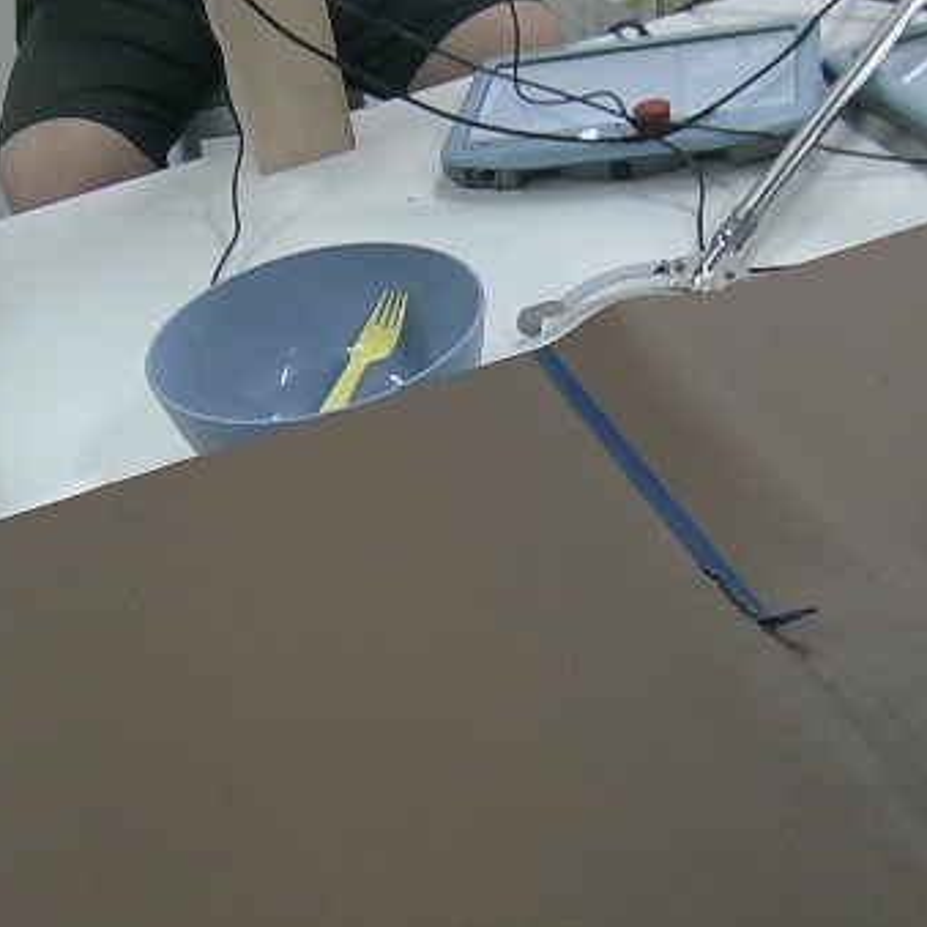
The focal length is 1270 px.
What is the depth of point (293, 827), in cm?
44.3
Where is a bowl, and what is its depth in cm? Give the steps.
Pixel: (244, 365)
Opposite edges: (150, 386), (478, 280)
Apparent span = √((478 - 150)² + (386 - 280)²) = 345 px
True span ≈ 19.5 cm
Depth = focal length × true span / apparent span = 1270 × 19.5 / 345 = 71.8 cm
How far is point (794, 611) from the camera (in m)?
0.463
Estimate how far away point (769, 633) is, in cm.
46.4
